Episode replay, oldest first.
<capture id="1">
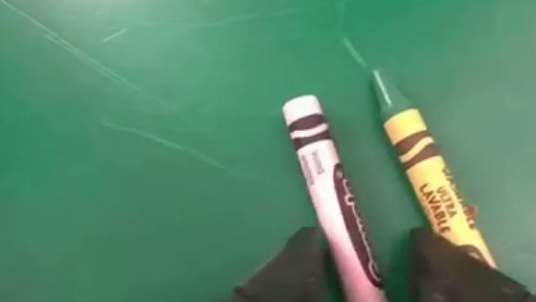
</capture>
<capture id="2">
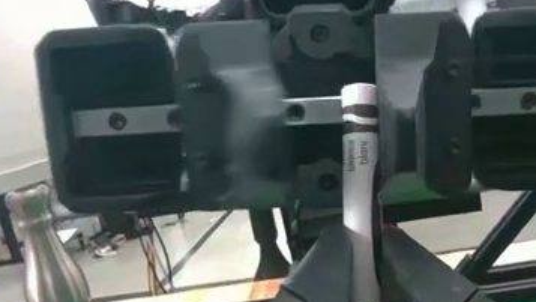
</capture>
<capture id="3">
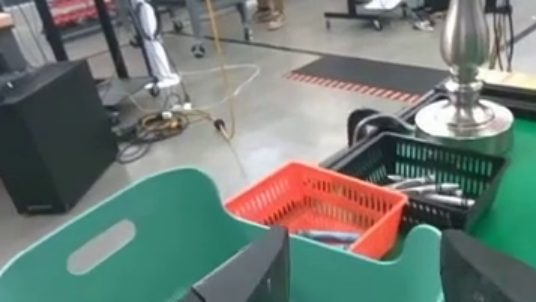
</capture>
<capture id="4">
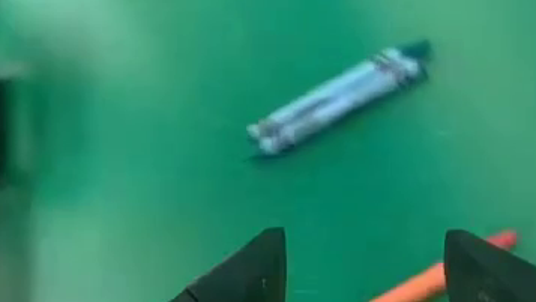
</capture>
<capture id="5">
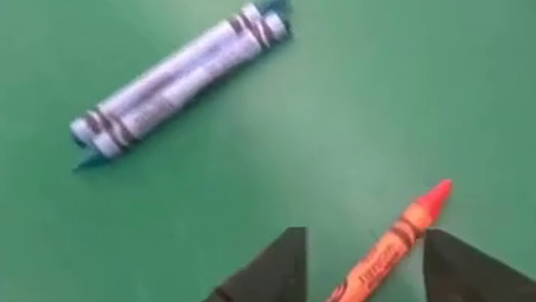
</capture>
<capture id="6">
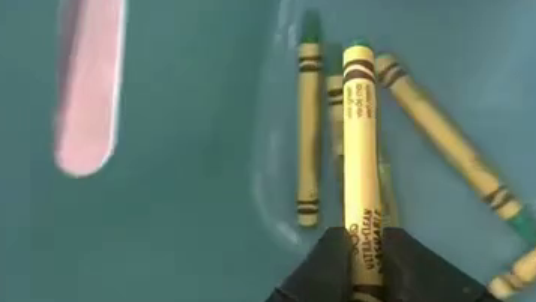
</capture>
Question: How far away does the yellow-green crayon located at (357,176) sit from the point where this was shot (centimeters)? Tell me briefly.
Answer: Roughly 10.3cm.

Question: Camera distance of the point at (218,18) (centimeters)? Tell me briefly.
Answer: 17.8cm or so.

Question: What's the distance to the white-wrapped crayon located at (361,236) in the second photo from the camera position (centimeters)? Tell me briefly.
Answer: Estimated at 9.7cm.

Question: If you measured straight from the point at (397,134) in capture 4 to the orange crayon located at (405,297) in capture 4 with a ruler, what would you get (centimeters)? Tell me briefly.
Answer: Just about 6.7cm.

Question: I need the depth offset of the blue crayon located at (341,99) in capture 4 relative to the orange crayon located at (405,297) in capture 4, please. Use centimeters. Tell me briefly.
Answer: It's 3.7cm deeper.

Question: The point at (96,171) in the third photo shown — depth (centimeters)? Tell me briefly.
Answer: 264.9cm.

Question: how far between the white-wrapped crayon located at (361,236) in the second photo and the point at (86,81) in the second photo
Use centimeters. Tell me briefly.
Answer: Roughly 11.8cm.

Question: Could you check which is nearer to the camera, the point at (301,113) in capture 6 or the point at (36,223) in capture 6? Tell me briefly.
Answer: That's the point at (36,223) in capture 6.

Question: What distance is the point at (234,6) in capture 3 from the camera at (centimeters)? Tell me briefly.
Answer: The depth is 503.3cm.

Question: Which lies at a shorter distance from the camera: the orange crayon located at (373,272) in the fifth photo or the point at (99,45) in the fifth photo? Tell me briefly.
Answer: Going with the orange crayon located at (373,272) in the fifth photo.

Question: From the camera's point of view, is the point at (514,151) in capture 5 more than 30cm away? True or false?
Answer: False

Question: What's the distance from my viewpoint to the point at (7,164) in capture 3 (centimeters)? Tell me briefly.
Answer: Looks like 228.8cm.

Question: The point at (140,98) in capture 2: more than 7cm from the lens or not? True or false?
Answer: True

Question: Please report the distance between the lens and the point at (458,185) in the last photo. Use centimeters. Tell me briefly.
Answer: 18.0cm or so.

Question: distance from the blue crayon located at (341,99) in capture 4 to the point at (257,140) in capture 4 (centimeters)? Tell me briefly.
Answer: approx 4.4cm

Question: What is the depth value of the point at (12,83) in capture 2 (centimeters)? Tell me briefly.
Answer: I'd estimate 40.4cm.

